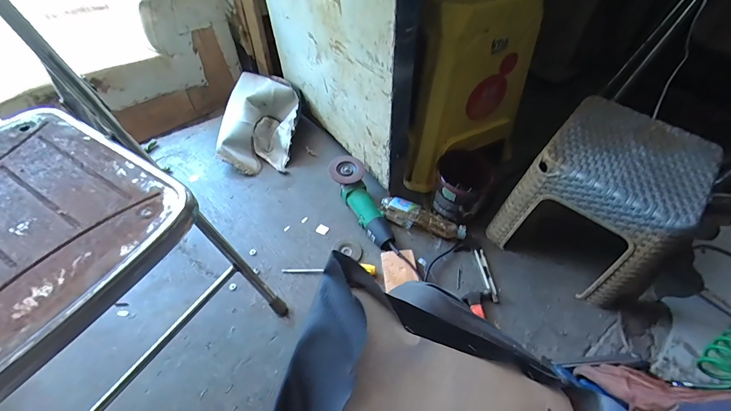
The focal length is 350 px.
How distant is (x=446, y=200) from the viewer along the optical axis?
85.8cm

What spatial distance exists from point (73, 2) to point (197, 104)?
613mm

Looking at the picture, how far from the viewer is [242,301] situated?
2.564 ft

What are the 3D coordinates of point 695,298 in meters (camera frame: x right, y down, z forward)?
(0.765, 0.216, 0.801)

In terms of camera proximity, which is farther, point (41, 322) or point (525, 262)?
point (525, 262)

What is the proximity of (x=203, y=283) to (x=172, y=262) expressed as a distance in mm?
101

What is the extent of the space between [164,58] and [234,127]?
1.343 feet

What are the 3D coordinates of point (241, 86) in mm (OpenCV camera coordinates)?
(-410, -393, 1144)

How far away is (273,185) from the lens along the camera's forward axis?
990mm

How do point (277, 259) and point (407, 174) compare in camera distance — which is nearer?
point (277, 259)

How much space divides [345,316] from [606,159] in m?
0.65

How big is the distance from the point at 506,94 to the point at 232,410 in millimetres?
920

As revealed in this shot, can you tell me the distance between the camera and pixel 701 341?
28.88 inches

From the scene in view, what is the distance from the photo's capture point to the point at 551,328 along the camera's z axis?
30.29 inches

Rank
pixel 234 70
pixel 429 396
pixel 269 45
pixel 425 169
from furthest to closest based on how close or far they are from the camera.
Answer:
pixel 234 70, pixel 269 45, pixel 425 169, pixel 429 396

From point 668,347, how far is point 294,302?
81.1cm

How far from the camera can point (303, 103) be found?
3.753ft

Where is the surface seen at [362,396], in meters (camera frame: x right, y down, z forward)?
(-0.003, 0.173, 0.312)

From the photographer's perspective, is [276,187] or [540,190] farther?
[276,187]

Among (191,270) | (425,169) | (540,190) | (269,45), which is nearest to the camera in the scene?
(540,190)

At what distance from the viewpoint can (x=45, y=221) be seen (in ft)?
1.38

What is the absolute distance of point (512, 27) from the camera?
0.81 m

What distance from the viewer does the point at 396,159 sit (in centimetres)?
83.4
